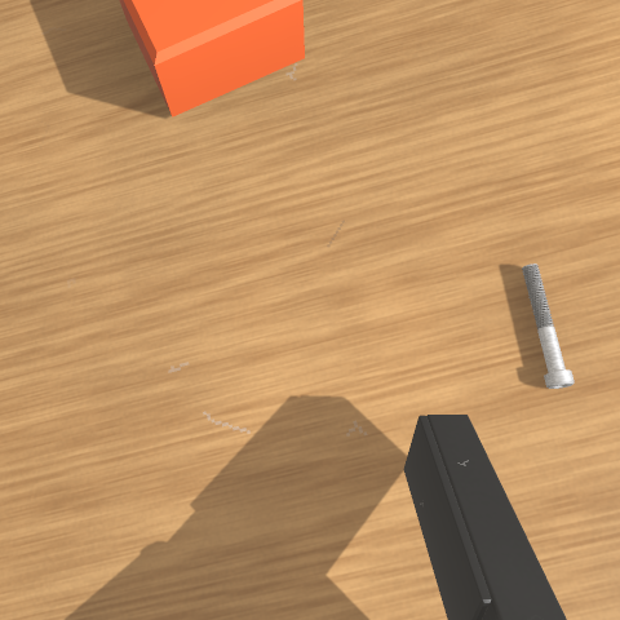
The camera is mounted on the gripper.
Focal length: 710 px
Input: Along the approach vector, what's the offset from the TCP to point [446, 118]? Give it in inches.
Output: 2.5 inches.
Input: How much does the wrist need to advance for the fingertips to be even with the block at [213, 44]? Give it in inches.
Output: 2.6 inches.
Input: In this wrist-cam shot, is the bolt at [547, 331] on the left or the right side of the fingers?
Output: Right.
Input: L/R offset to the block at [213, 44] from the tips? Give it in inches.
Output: 0.2 inches to the right.
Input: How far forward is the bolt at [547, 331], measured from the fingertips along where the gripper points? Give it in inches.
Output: 0.7 inches.
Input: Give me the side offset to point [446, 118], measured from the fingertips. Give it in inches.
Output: 2.2 inches to the right.
